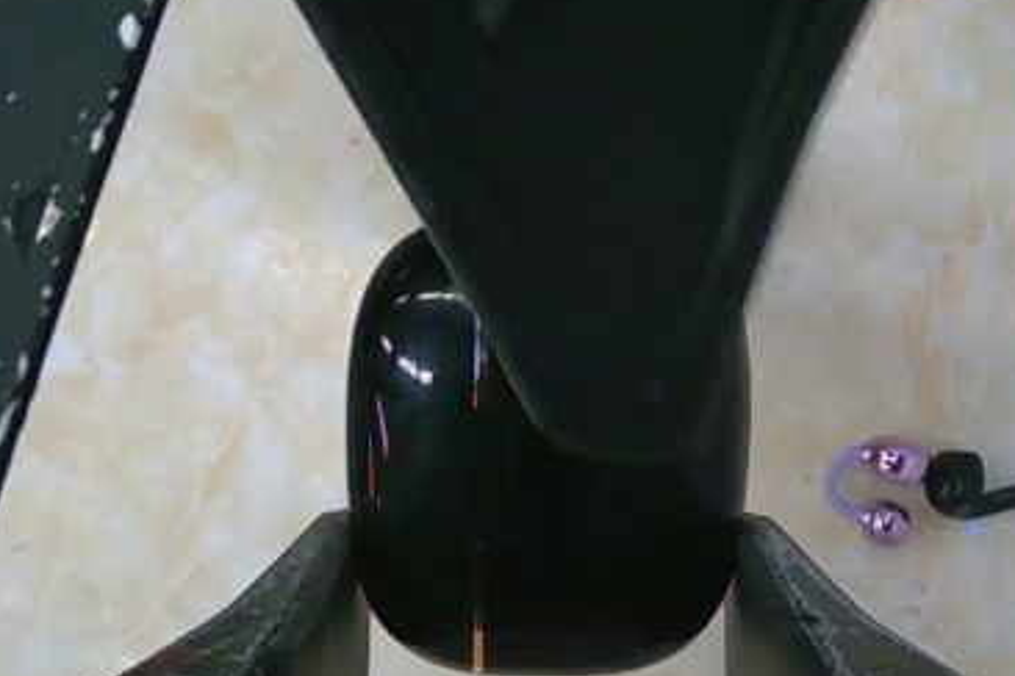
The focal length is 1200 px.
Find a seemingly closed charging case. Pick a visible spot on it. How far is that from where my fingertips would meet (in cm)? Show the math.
Where the fingertips would meet: pixel (556, 554), depth ≈ 14.9 cm
Seemingly closed charging case: pixel (439, 461), depth ≈ 12.7 cm
Forward = object depth − fingertip depth = 12.7 − 14.9 = -2.2 cm
Right of the fingertips ≈ -1.2 cm
Down from the fingertips ≈ -1.3 cm
Straight-line distance = √(forward² + right² + down²) = √((-2.2)² + (-1.2)² + (-1.3)²) = 2.8 cm
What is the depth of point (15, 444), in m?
0.362
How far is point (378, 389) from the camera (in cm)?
13.0
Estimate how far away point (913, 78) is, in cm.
33.3
